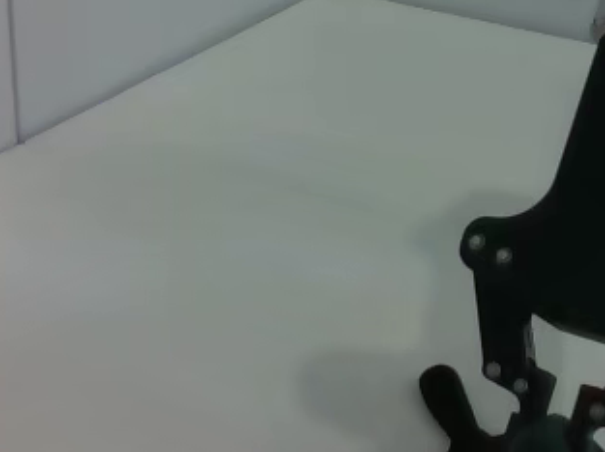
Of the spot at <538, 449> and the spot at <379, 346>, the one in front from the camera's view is the spot at <538, 449>.
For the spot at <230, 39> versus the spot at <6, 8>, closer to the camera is the spot at <6, 8>.
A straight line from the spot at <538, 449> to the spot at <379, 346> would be 0.155 meters long.
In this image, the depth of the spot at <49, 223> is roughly 0.596 meters.
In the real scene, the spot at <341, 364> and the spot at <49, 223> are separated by 0.179 meters, point to point.
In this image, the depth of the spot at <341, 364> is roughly 0.506 meters.
